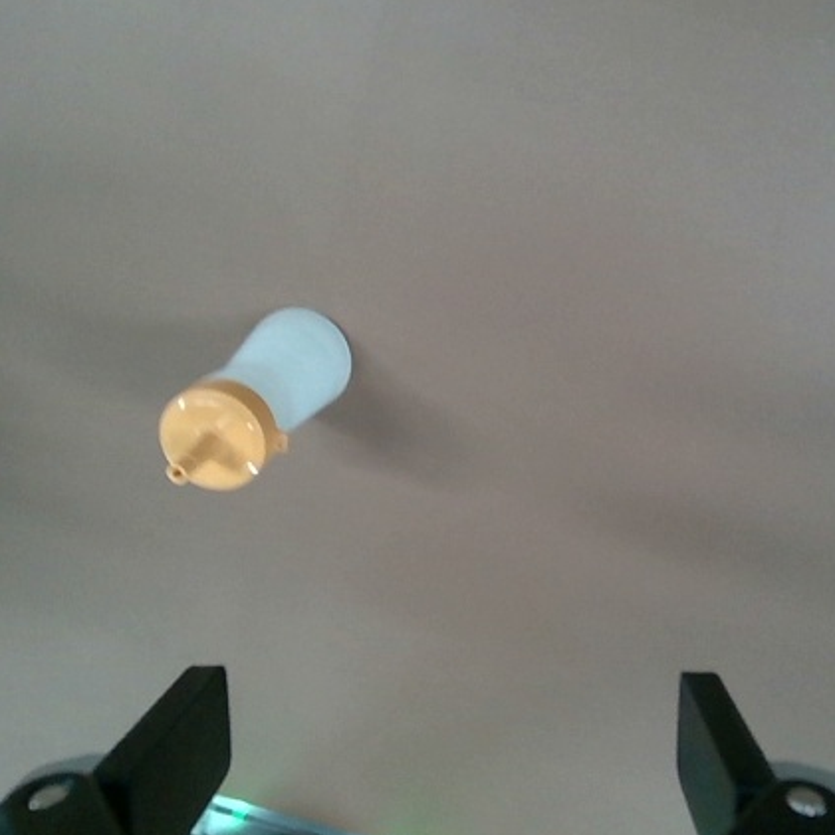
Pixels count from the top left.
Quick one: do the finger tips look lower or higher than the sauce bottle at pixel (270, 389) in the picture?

In the picture, the finger tips appear lower than the sauce bottle at pixel (270, 389).

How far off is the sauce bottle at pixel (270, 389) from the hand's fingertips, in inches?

10.7 in, roughly.

